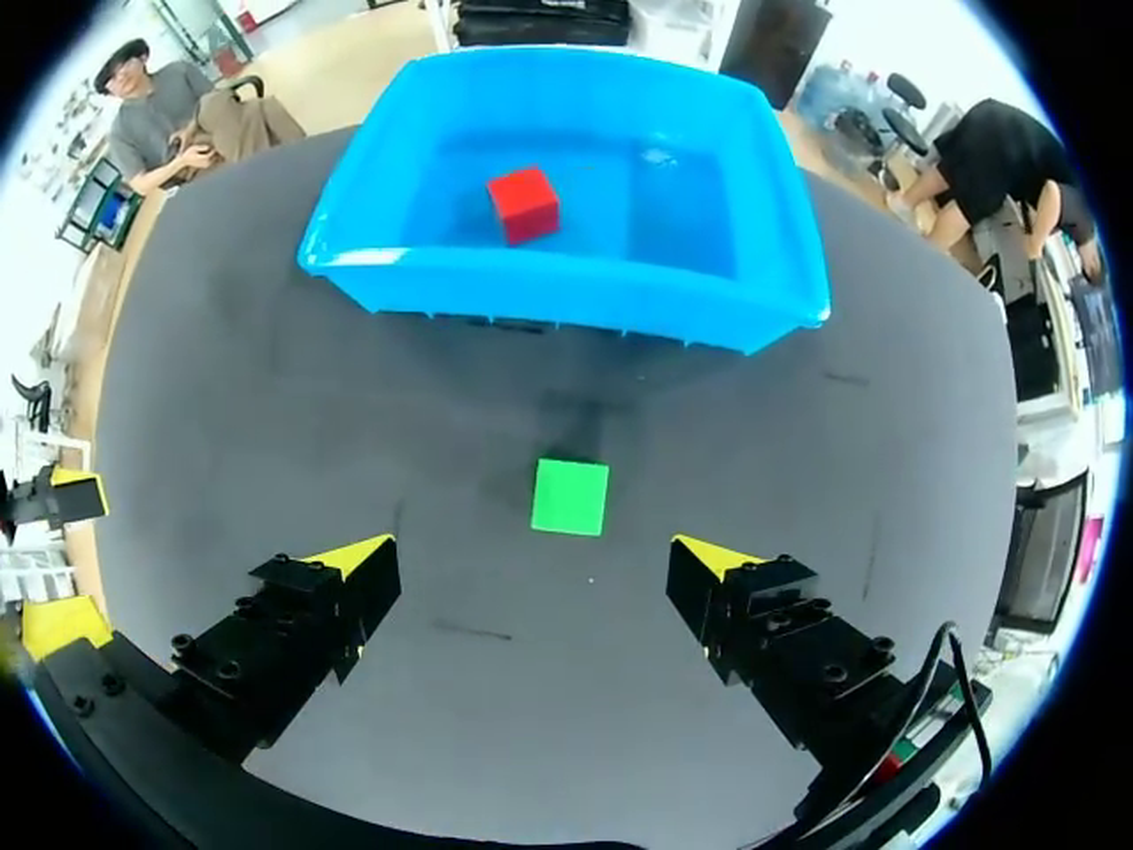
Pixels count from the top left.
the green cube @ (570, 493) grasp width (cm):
3.1
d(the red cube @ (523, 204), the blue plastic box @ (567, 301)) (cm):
6.1
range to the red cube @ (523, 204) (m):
0.167
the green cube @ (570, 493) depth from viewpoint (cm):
15.1
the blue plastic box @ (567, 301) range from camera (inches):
6.1
